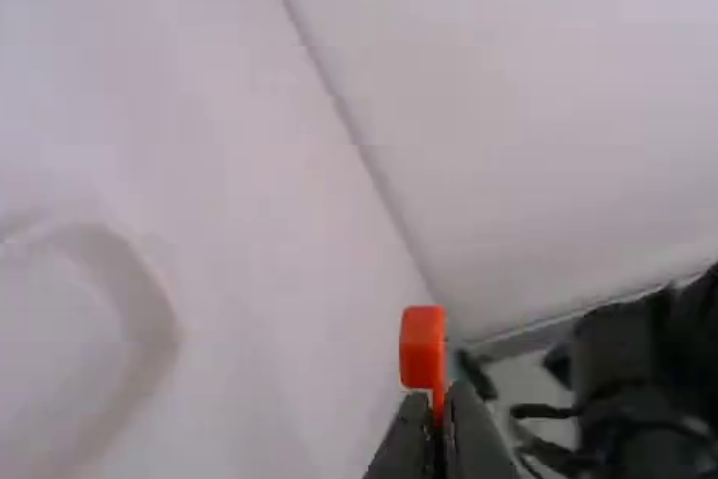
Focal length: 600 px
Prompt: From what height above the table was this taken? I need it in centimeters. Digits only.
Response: 38.6

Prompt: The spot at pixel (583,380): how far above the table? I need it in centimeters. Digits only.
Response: 33.5

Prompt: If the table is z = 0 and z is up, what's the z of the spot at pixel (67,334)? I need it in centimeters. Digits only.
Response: 0.0

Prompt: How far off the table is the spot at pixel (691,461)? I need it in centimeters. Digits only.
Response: 36.9

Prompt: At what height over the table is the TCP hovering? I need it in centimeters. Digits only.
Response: 34.6

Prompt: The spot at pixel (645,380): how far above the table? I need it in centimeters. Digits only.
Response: 36.1

